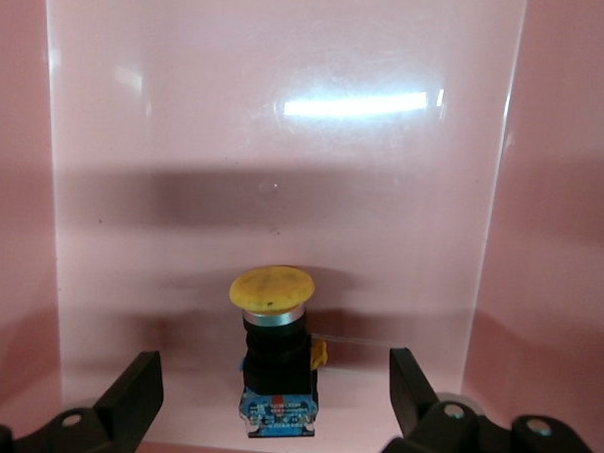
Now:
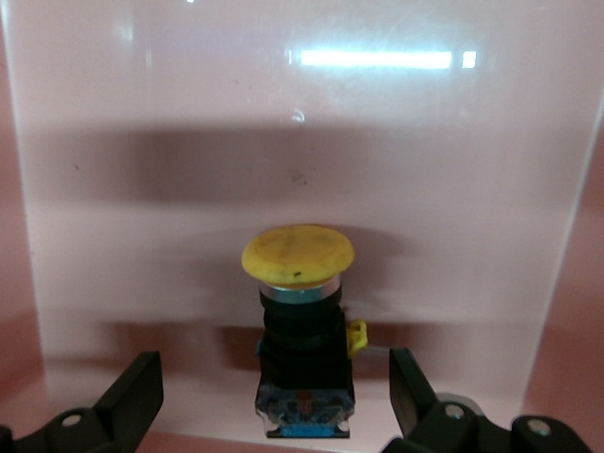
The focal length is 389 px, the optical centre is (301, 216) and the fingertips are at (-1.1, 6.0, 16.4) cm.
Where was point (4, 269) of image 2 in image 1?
[36, 282]
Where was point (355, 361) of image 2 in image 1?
[318, 372]
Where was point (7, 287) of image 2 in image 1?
[37, 298]
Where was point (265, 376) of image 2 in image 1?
[247, 385]
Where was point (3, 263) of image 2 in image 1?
[36, 277]
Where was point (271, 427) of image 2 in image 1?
[252, 428]
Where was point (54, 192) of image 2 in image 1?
[77, 222]
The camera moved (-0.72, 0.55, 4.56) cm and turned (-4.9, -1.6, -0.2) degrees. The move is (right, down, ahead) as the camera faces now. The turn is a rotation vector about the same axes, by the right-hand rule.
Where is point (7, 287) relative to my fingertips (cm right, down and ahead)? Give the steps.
Same point in image 1: (37, 298)
Lens distortion: small
With the camera's turn undone = (37, 298) rotated by (4.9, 1.6, 0.2) degrees = (56, 262)
Shift in x = 56 − 7 = 49 px
Pixels from centre = 56 − 301 = -245 px
Depth = (focal length × move right − pixels from centre × move ahead) / shift = (389 × (-0.72) − (-245) × 4.56) / 49 = (-280.08 − (-1117.2)) / 49 = 837.12 / 49 = 17.1 cm
Right of the camera ≈ -13.1 cm
Down from the camera ≈ 3.2 cm
From the fingertips = (right, down, depth) − fingertips = (-13.1, 3.2, 17.1) − (-1.1, 6.0, 16.4) = (-12.0, -2.8, 0.7) cm
Would closing now pinch that exact spot? no
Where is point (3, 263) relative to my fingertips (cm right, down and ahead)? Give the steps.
Same point in image 1: (36, 277)
Lens distortion: small
With the camera's turn undone = (36, 277) rotated by (4.9, 1.6, 0.2) degrees = (54, 242)
Shift in x = 54 − 3 = 51 px
Pixels from centre = 54 − 301 = -247 px
Depth = (focal length × move right − pixels from centre × move ahead) / shift = (389 × (-0.72) − (-247) × 4.56) / 51 = (-280.08 − (-1126.32)) / 51 = 846.24 / 51 = 16.6 cm
Right of the camera ≈ -12.9 cm
Down from the camera ≈ 2.0 cm
From the fingertips = (right, down, depth) − fingertips = (-12.9, 2.0, 16.6) − (-1.1, 6.0, 16.4) = (-11.8, -4.0, 0.2) cm
Would closing now pinch that exact spot? no
